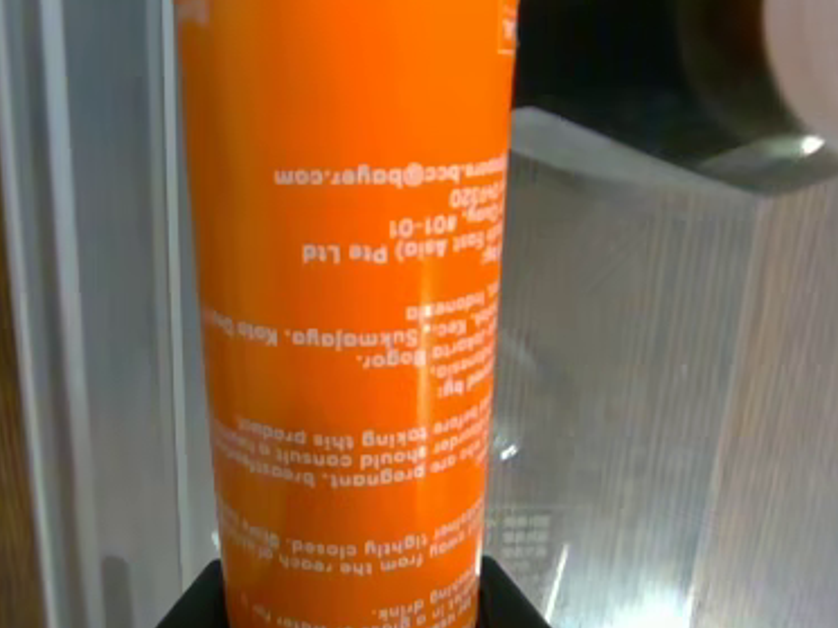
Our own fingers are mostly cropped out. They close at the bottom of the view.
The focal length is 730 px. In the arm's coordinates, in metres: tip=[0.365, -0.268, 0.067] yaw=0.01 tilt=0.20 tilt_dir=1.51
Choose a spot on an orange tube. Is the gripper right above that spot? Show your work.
Orange tube: pixel (345, 25)
Where the gripper would land: (352, 598)
Offset right in the picture ≈ -0.001 m
Offset up in the picture ≈ 0.065 m
Picture right, in the arm's axes = (cos(yaw), sin(yaw)) = (cos(0.01), sin(0.01)) = (1.000, 0.010)
Picture up, in the arm's axes = (-sin(yaw), cos(yaw)) = (-0.010, 1.000)
Move = offset right × picture right + offset up × picture up = -0.001 × (1.000, 0.010) + 0.065 × (-0.010, 1.000) = (-0.002, 0.065) m
Target = tip + move = (0.365, -0.268) + (-0.002, 0.065) = (0.363, -0.203) m
Length of the move = √((-0.002)² + 0.065²) = 0.065 m
Lined up (within 0.02 m)? 0.065 ≥ 0.02, so no
